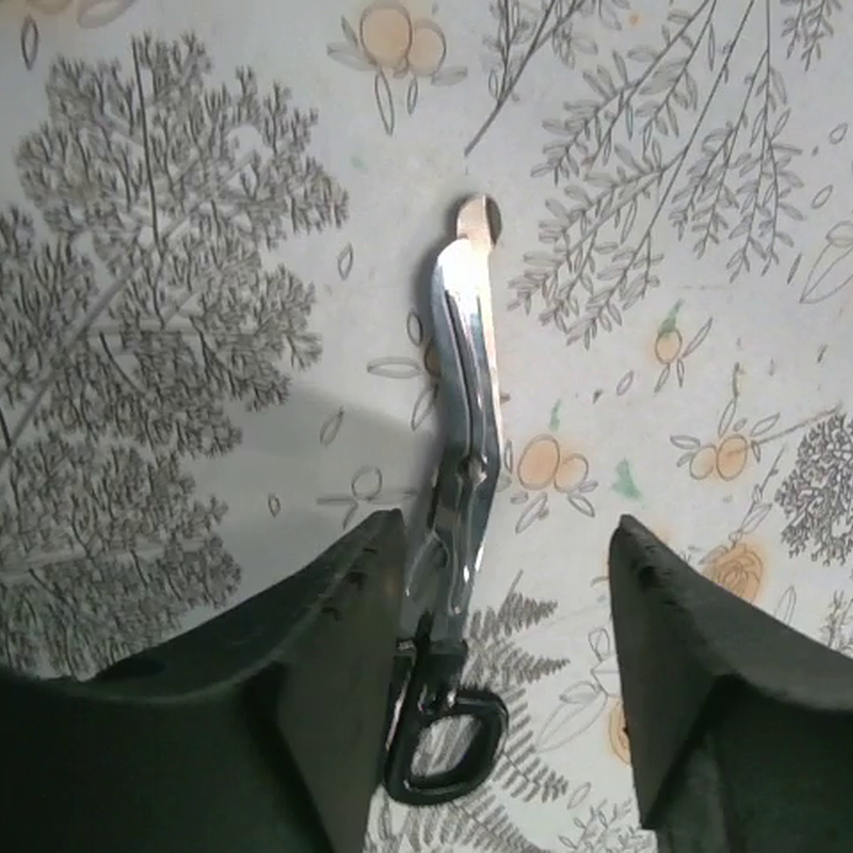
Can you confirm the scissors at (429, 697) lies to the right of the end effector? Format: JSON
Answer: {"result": false}
